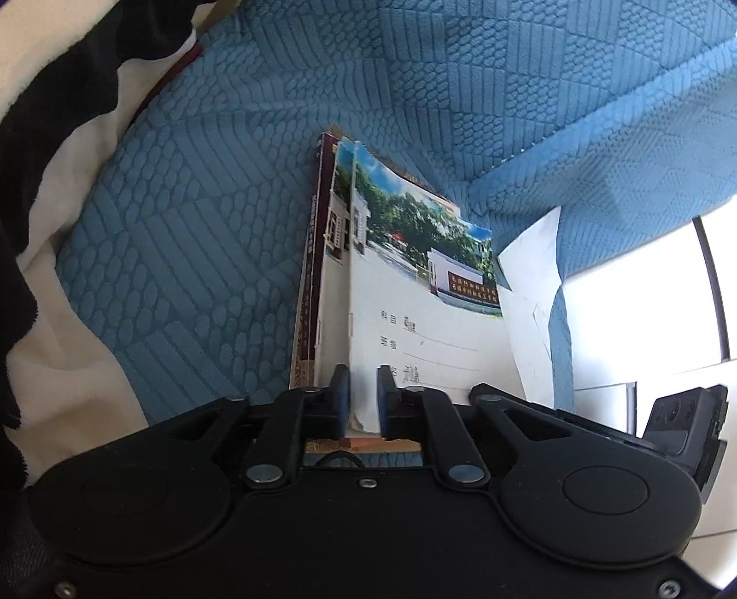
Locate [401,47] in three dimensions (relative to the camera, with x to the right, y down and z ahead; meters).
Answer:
(0.036, -0.260, 0.293)

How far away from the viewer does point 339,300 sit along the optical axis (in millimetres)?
192

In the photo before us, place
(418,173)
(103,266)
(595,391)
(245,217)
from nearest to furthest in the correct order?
1. (103,266)
2. (245,217)
3. (418,173)
4. (595,391)

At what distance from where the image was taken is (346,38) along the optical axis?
0.920ft

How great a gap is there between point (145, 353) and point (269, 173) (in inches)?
6.15

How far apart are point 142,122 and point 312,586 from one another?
0.855 ft

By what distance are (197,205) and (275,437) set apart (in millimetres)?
179

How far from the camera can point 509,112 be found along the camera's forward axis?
1.136 ft

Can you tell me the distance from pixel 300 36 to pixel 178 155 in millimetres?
186

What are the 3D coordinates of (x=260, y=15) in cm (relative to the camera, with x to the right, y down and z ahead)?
(-10.0, -26.4, 23.3)

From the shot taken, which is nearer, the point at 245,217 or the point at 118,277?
the point at 118,277

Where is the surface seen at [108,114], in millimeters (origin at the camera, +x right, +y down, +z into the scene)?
(-149, -103, 135)

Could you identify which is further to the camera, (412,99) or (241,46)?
(412,99)

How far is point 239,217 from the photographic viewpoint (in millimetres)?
219

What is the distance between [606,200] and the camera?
0.44 m

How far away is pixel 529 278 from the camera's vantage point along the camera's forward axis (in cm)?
51.5

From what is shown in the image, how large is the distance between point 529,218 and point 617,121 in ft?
0.77

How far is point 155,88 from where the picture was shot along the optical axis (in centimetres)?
19.0

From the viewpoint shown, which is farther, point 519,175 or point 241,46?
point 519,175

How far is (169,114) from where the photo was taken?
0.622ft

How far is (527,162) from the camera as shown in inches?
15.39

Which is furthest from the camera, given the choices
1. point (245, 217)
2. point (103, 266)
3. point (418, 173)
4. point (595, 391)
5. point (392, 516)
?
point (595, 391)

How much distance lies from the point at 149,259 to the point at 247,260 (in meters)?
0.07
